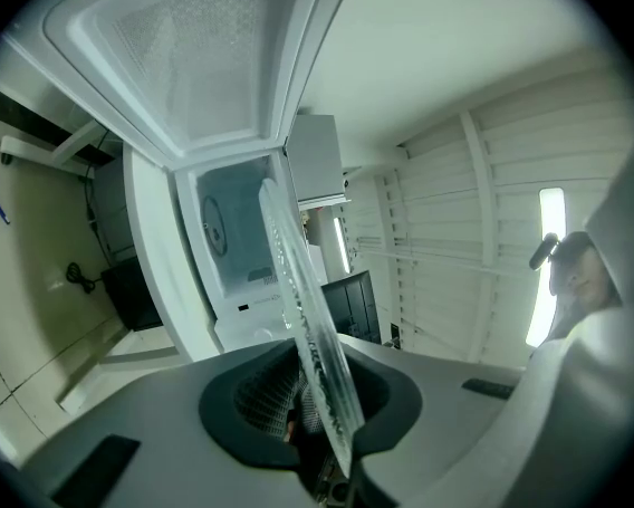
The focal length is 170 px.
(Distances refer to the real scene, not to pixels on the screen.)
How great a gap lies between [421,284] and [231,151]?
9.176ft

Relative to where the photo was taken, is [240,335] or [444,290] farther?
[444,290]

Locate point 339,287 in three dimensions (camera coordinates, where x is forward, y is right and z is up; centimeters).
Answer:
(130.6, 18.1, -26.4)

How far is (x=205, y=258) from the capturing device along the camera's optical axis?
12.24 inches

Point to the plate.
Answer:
[303,306]

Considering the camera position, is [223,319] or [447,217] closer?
[223,319]

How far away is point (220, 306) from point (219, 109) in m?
0.364

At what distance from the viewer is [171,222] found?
266mm

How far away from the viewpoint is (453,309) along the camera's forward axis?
1.869 m

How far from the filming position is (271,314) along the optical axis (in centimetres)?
34.8

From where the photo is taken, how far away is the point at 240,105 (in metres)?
0.169

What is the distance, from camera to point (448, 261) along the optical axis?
6.034 ft

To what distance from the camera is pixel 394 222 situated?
8.430 feet

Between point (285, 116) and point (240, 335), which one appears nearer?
point (285, 116)

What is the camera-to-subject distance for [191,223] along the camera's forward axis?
289 millimetres

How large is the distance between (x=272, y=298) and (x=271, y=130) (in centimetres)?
33.9

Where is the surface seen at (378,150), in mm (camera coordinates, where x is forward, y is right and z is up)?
(1770, 744, 1231)

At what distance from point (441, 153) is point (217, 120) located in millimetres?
2325
